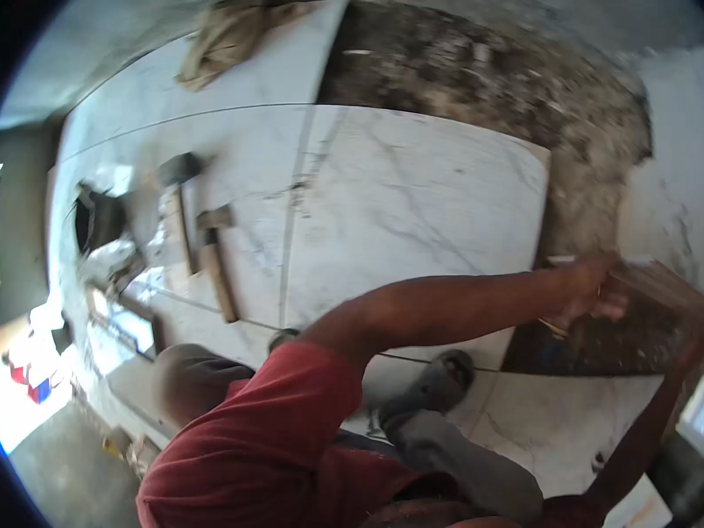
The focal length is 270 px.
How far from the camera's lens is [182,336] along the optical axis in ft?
2.164

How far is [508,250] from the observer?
0.467m

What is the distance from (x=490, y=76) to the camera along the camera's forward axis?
43.3 centimetres

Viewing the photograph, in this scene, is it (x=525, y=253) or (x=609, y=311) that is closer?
(x=609, y=311)

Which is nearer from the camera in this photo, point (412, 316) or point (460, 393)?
point (412, 316)

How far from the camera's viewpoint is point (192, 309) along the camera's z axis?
65.0 cm

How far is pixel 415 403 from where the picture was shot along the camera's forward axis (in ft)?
1.678

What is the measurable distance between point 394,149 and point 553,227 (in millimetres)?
388

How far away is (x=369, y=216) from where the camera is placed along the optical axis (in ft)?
1.692

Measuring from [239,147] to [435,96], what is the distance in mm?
441

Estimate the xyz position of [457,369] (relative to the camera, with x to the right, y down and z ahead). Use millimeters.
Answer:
(217, 221, 503)

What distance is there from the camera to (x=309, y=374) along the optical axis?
19.0cm

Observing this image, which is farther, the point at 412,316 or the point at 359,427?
the point at 359,427

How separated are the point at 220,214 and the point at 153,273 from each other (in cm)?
37.0

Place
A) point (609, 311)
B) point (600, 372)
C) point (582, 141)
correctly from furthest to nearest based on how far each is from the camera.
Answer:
1. point (600, 372)
2. point (582, 141)
3. point (609, 311)

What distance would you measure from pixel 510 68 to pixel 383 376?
77.4 centimetres

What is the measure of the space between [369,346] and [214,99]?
0.696m

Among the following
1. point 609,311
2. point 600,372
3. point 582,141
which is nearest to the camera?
point 609,311

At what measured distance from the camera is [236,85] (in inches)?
20.66

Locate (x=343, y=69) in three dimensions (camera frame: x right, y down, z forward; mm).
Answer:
(-32, -432, 490)

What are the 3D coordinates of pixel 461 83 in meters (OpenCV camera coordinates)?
(0.220, -0.392, 0.451)

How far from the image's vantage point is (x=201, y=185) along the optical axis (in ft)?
1.878

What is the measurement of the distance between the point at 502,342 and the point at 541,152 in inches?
16.51
